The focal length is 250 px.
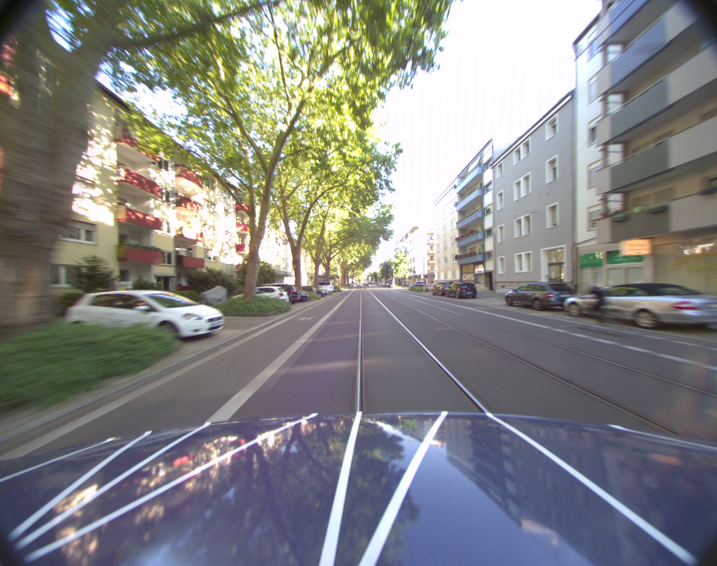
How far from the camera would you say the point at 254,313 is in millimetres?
12619

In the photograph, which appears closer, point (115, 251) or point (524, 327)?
point (524, 327)

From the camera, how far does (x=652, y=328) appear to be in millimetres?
7733

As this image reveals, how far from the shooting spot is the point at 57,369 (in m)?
3.86

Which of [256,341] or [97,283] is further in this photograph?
[97,283]

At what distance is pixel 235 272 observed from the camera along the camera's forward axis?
112 ft

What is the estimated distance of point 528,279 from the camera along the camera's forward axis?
22.5 m

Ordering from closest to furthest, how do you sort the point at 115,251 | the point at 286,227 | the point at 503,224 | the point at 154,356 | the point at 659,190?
the point at 154,356
the point at 659,190
the point at 115,251
the point at 286,227
the point at 503,224

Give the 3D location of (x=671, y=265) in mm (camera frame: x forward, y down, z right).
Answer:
(12234, -826, 15320)

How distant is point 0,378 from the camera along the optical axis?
11.3 ft

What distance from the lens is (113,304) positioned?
7.11 meters

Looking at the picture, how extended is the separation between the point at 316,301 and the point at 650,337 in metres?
20.7

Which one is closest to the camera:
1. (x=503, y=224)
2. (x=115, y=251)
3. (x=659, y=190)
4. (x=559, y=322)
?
(x=559, y=322)

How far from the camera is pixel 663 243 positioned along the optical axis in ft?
41.2

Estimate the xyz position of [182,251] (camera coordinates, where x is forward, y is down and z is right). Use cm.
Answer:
(2578, -318, -1789)

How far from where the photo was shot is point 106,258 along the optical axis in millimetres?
16900

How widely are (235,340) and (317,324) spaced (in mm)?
3295

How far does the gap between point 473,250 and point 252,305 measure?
32131mm

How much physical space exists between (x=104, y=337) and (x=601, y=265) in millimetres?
23217

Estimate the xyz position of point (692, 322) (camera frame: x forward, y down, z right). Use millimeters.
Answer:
(6945, 1096, 9289)

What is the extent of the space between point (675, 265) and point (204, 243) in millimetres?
35705

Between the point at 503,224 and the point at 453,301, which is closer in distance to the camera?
the point at 453,301

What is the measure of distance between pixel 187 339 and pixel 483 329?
8845 mm
